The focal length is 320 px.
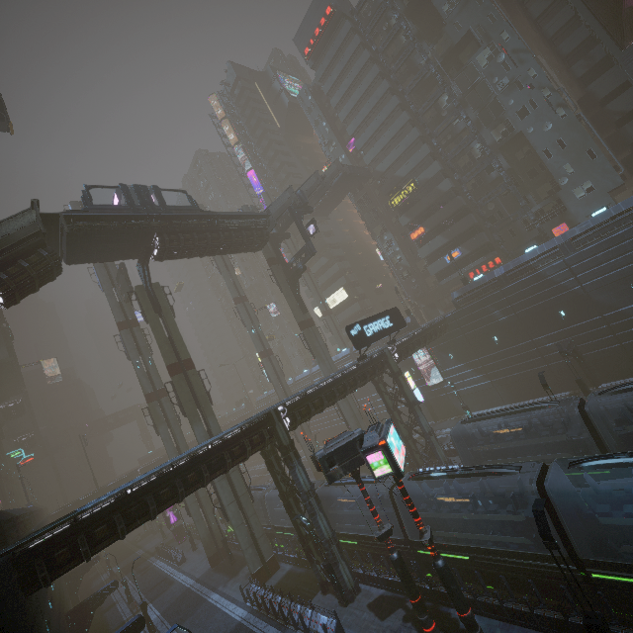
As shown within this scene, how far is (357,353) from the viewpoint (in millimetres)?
50312

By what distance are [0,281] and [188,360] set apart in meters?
13.6

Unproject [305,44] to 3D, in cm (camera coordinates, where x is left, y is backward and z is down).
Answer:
(197, -5488, -4724)

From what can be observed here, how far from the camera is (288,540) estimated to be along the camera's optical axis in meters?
28.3

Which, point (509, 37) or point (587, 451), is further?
point (509, 37)

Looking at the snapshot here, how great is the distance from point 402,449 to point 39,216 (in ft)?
85.5

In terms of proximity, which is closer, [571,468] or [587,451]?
[571,468]

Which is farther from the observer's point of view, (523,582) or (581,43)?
(581,43)

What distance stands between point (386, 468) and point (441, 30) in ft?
196

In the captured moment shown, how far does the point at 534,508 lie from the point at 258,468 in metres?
69.0

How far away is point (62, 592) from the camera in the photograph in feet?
97.7

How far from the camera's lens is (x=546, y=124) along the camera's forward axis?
37656mm

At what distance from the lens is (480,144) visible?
41.0 m

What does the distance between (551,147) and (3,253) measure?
53611 mm

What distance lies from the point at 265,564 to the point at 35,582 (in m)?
17.8

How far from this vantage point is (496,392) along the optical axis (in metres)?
36.6

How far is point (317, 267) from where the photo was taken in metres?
67.4

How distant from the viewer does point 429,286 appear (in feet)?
172

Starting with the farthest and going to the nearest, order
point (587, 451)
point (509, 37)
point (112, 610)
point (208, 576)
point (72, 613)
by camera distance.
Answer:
point (509, 37)
point (112, 610)
point (208, 576)
point (72, 613)
point (587, 451)

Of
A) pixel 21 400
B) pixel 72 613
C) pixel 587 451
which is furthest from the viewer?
pixel 21 400

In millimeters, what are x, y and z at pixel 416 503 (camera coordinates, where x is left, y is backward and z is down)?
(-5670, -17875, 10585)

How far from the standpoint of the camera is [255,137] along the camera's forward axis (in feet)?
232

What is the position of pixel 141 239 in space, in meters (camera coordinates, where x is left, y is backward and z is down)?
(14.64, -26.55, -6.43)
